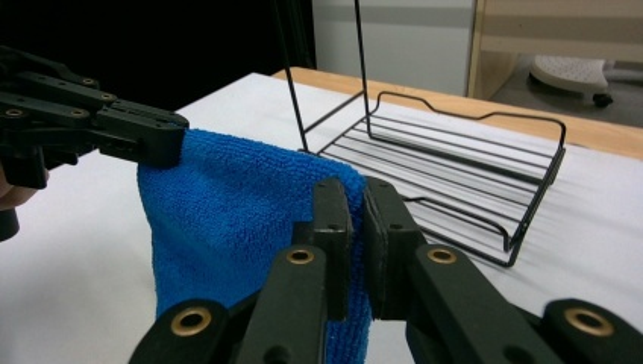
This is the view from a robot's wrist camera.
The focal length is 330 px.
Operator: distance from camera to the spot at column 41, row 225? In inches, please.
Robot: The depth is 15.1 in.
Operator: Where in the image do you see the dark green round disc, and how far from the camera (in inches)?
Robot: There isn't a dark green round disc in this view.
Operator: how far apart the spot at column 404, row 131 and the spot at column 126, row 176
In inches, please.
Robot: 14.6 in
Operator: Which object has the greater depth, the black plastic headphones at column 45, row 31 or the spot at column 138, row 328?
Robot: The camera can't see the black plastic headphones from here.
Operator: Any cloth in view? Write 1 for yes and 0 for no.
Robot: 1
